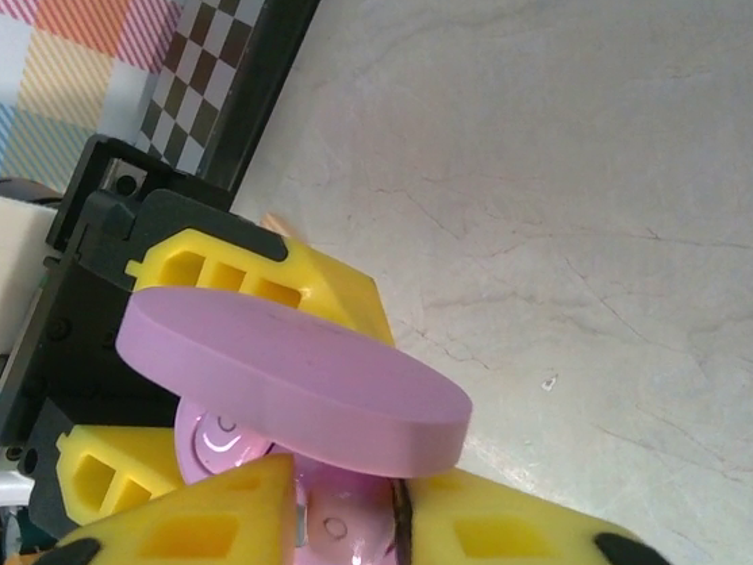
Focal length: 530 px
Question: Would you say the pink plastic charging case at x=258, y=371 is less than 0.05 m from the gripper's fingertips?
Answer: yes

